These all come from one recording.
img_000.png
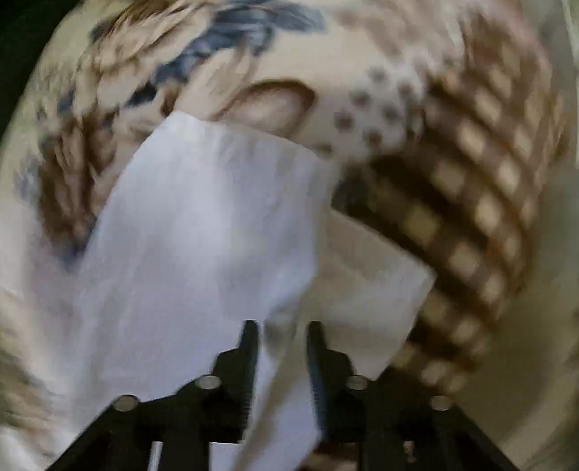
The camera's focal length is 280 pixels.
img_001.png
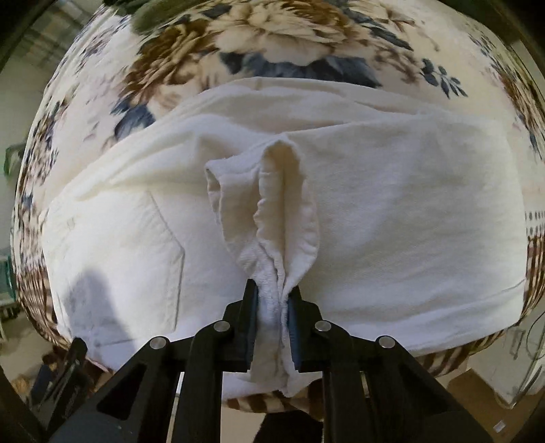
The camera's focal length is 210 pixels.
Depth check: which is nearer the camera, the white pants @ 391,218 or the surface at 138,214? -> It's the white pants @ 391,218.
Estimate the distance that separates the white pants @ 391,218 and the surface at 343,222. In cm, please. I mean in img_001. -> It comes to 3.5 centimetres.
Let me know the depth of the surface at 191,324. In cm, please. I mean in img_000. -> Depth: 15.1 centimetres.
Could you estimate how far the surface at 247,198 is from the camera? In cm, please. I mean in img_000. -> Estimated at 13.8 centimetres.
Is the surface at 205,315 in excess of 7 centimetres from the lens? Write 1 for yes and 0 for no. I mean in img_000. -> 1
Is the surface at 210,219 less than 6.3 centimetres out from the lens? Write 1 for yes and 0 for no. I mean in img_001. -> 0
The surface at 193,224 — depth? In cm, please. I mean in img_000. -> I'd estimate 14.7 centimetres.
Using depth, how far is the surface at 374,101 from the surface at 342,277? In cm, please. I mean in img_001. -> Around 15.6 centimetres.
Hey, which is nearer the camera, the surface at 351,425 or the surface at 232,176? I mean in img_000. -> That's the surface at 351,425.
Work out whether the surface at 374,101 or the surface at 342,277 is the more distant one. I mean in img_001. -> The surface at 374,101, I'd say.
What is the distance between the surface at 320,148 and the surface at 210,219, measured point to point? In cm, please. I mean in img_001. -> Looks like 9.2 centimetres.
